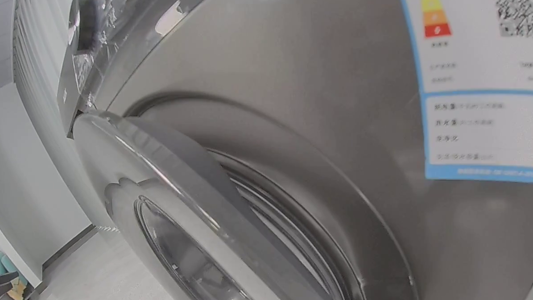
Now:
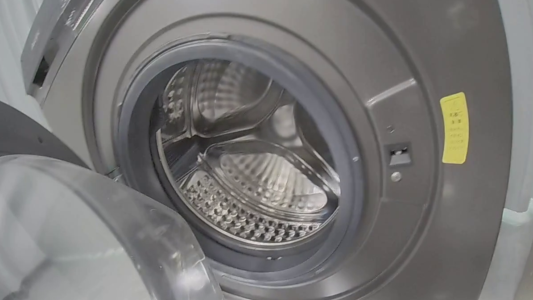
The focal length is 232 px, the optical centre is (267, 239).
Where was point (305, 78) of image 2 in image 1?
[306, 246]
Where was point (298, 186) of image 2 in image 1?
hidden
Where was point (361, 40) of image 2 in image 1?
[363, 238]
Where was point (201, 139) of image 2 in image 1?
hidden
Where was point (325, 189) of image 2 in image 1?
hidden
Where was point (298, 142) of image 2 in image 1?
hidden
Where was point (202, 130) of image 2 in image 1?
hidden
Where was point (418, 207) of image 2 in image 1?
out of view
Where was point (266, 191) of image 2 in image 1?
hidden
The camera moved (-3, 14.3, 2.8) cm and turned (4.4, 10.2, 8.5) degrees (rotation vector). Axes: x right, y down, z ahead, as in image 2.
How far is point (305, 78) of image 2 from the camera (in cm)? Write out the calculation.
Match in image 1: (306, 246)
Lens distortion: too large to triangulate
Depth ~ 15.9 cm
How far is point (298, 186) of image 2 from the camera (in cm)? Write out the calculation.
Match in image 1: hidden, so can't triangulate
Depth ~ 53.2 cm
